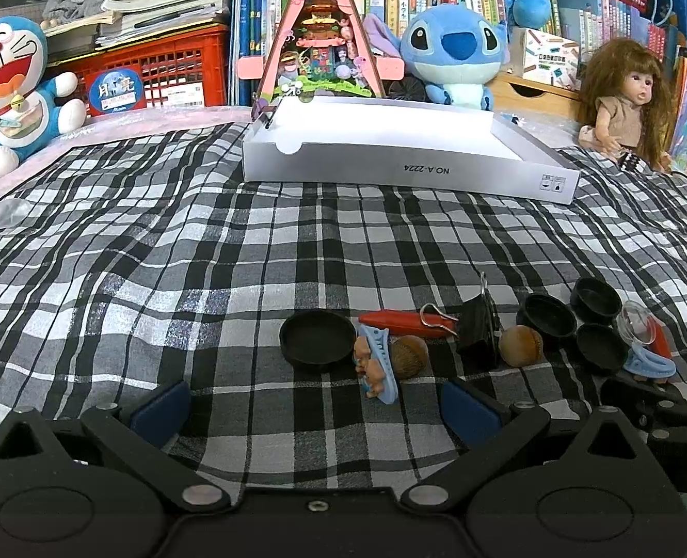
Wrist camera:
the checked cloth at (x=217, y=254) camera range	21.8 centimetres.
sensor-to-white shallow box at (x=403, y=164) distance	29.3 centimetres.
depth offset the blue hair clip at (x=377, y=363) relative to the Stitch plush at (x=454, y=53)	-27.8 centimetres.
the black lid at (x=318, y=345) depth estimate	16.7 centimetres.
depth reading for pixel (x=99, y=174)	30.7 centimetres.
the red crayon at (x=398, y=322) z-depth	17.4 centimetres.
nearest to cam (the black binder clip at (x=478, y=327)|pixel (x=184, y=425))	Pixel (x=184, y=425).
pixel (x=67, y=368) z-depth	14.4 centimetres.
